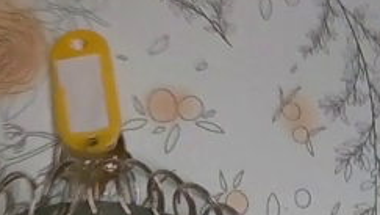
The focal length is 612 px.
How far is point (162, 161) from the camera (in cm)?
21.3
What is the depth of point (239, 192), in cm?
20.8
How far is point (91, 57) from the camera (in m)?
0.23
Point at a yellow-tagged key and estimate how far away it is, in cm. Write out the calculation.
Location: (85, 93)
Endpoints: (52, 97), (117, 90)
Size in pixels = sqrt((117 - 52)^2 + (97 - 90)^2) = 65 px
Real size: about 2.4 cm
Depth = focal length * real size / size in pixels = 612 * 2.4 / 65 = 22.6 cm
